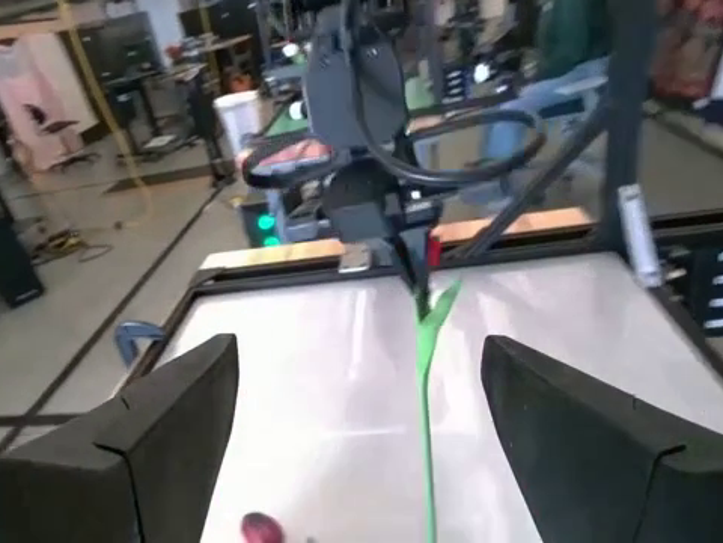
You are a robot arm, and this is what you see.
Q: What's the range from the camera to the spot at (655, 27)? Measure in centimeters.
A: 64.7 centimeters.
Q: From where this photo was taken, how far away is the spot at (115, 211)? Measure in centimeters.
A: 421.7 centimeters.
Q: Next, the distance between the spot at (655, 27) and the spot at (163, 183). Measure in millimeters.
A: 4719 millimeters.
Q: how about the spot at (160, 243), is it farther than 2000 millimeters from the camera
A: Yes.
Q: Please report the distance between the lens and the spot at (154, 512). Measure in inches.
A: 2.5 inches.
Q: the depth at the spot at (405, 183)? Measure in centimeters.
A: 35.8 centimeters.
